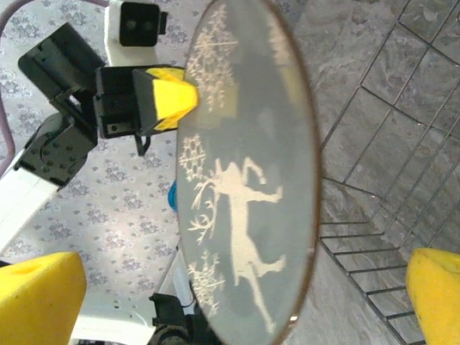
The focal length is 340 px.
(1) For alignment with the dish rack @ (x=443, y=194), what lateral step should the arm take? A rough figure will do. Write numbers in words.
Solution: Right: nine inches
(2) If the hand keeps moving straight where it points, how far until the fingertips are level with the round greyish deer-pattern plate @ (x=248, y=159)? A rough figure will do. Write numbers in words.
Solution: Three inches
